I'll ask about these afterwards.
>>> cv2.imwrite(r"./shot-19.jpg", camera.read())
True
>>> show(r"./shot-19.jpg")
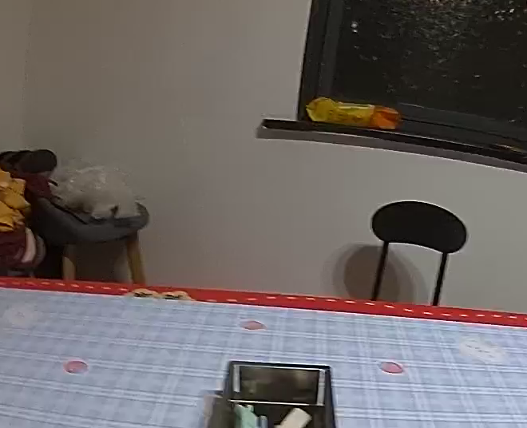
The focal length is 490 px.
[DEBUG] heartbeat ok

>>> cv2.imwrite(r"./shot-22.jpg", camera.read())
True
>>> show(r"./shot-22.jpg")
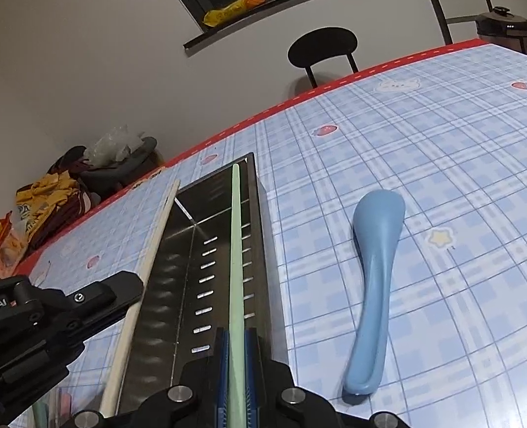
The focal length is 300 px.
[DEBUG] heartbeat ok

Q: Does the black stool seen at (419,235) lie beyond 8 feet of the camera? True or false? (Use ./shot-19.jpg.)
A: false
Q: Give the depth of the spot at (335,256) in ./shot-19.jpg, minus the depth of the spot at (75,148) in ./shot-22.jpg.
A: 1.1 feet
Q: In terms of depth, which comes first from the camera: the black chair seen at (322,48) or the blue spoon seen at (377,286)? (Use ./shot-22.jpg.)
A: the blue spoon
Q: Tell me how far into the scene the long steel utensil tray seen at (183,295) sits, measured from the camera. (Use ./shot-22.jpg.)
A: 0.7 feet
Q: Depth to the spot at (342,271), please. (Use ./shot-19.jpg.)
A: 4.7 feet
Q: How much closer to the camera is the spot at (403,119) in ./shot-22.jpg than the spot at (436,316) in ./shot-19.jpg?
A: 1.2 feet
